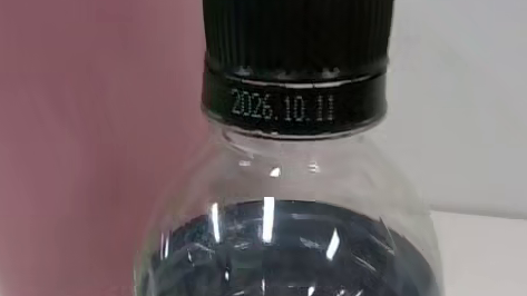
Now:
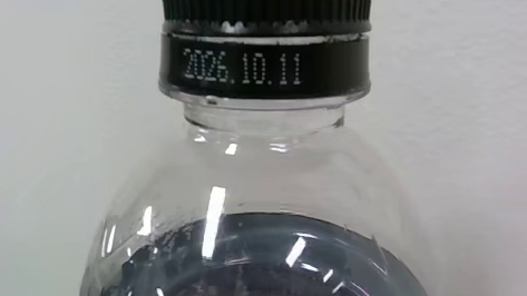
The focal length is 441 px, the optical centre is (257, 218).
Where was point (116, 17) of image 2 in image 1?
out of view
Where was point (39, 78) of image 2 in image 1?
out of view
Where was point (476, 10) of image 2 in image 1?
out of view
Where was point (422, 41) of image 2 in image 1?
out of view
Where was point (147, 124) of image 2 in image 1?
out of view
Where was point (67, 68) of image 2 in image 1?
out of view
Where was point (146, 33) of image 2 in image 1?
out of view
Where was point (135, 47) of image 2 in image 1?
out of view
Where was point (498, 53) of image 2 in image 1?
out of view
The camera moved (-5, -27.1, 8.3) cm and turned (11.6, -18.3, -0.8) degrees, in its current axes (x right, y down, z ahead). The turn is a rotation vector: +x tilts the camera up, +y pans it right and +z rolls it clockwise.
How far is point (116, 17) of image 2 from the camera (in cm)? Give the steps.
In image 1: out of view, so can't triangulate
Estimated depth ~ 21.4 cm
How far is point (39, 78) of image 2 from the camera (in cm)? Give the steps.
In image 1: out of view, so can't triangulate
Estimated depth ~ 25.4 cm
